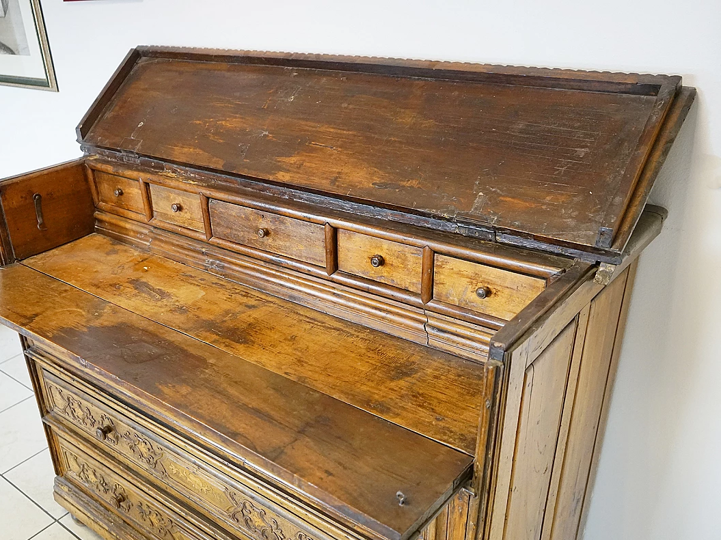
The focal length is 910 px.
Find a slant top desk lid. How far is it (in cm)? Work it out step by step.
Position in the image: (409, 134)
Edges: (95, 104), (659, 165)
Size in pixels = sqrt((659 - 95)^2 + (165 - 104)^2) = 567 px
True size: about 110.2 cm
Depth = focal length * true size / size in pixels = 910 * 110.2 / 567 = 176.9 cm
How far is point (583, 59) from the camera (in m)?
1.702
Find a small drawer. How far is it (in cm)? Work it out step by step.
Position in the image: (268, 232)
Edges: (210, 214), (324, 248)
Size in pixels = sqrt((324 - 210)^2 + (248 - 214)^2) = 119 px
True size: about 25.8 cm
Depth = focal length * true size / size in pixels = 910 * 25.8 / 119 = 197.3 cm
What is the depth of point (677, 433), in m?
1.831
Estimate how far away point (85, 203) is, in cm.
237.3
